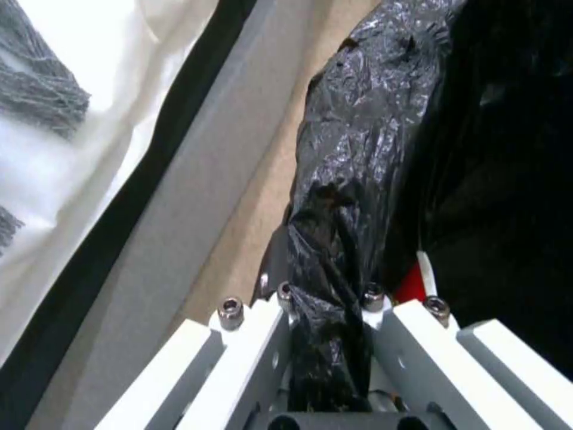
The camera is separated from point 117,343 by 43.2 cm.
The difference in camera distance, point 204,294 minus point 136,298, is 9.8 cm.
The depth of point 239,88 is 53.4 cm.
